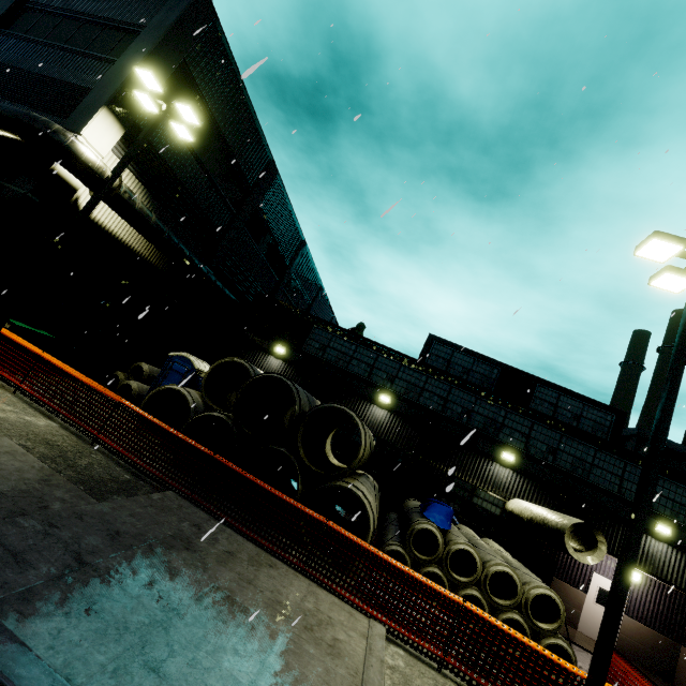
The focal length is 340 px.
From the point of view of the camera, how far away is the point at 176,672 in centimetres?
355

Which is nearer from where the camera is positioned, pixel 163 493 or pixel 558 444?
pixel 163 493

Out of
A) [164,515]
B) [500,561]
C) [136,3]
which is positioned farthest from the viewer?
[136,3]

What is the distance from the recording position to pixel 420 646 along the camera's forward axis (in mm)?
6891

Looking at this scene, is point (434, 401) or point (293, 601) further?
point (434, 401)

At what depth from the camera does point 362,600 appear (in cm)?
679

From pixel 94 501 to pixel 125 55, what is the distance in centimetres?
1454

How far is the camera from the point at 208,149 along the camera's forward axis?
16.2 meters

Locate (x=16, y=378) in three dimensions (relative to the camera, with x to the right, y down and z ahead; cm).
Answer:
(-898, 99, 944)

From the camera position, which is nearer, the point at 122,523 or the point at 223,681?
the point at 223,681

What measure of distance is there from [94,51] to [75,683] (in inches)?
724

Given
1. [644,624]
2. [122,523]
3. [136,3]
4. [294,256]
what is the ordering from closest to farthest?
[122,523]
[136,3]
[644,624]
[294,256]

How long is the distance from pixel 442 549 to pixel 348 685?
19.3ft

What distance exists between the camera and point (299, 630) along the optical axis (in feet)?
17.1

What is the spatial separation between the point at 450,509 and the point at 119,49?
20.2 metres

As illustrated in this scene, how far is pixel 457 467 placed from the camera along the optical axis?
50.6ft

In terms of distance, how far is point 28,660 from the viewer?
295cm

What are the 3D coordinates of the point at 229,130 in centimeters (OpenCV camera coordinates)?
(-550, -1035, 1669)

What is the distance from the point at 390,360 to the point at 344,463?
18.0ft

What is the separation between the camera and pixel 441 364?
2009 cm

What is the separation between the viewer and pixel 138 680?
328cm

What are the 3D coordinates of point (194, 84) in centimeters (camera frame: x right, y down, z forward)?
(-610, -1064, 1409)

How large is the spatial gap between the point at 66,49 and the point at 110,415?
46.8 feet
